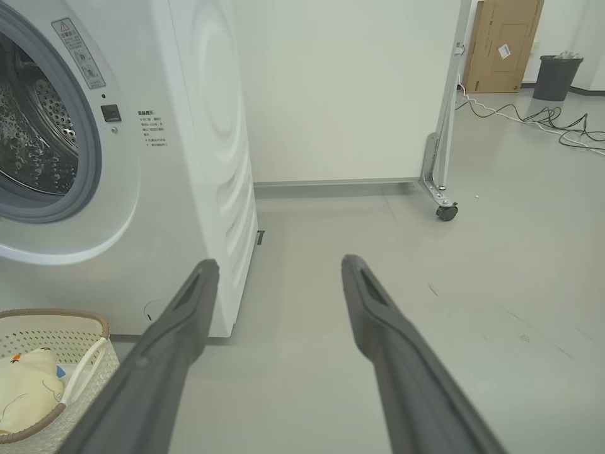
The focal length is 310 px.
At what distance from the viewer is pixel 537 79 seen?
2.384 meters

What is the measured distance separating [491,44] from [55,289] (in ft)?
9.898

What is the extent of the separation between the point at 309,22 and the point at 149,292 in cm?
80.4

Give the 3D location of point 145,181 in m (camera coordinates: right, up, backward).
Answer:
(-0.221, 0.063, -0.429)

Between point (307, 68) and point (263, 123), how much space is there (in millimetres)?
211

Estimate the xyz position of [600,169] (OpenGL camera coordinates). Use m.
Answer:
(1.193, 0.229, -1.295)

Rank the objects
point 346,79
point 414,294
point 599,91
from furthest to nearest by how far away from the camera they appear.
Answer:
point 599,91, point 346,79, point 414,294

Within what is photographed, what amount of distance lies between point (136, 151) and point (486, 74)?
9.474ft

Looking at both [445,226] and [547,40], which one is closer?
[445,226]

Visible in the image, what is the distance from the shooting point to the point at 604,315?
0.681m

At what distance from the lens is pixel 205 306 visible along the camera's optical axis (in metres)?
0.094

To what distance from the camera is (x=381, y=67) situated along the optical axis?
93.1cm

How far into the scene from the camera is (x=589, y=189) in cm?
115.9

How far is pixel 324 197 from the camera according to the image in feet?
3.866

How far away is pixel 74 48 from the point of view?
1.156ft

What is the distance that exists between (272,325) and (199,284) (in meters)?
0.616

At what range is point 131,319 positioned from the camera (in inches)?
23.40

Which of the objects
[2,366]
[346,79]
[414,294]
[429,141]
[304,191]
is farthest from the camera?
[304,191]

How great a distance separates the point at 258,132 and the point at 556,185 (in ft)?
3.597

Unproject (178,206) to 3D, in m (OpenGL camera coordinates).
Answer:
(-0.181, 0.029, -0.450)

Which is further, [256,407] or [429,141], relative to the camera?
[429,141]

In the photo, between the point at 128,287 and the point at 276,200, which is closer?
the point at 128,287

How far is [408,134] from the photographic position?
40.91 inches
